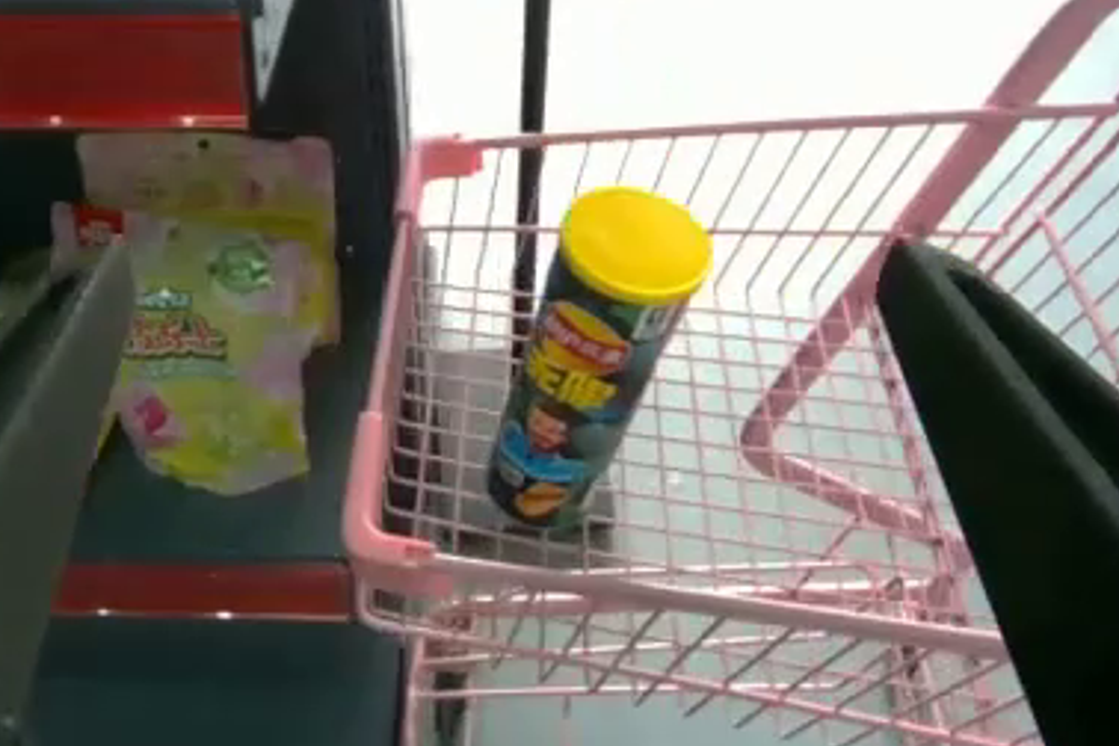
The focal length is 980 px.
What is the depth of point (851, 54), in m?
2.13
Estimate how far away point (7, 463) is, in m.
0.09
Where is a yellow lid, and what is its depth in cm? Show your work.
Position in the image: (637, 247)
Endpoints: (563, 222), (706, 270)
Size in pixels = sqrt((706 - 563)^2 + (270 - 222)^2) = 151 px
Actual size ≈ 6.6 cm
Distance from the camera = focal length * actual size / size in pixels = 980 * 6.6 / 151 = 42.8 cm
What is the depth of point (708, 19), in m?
2.22
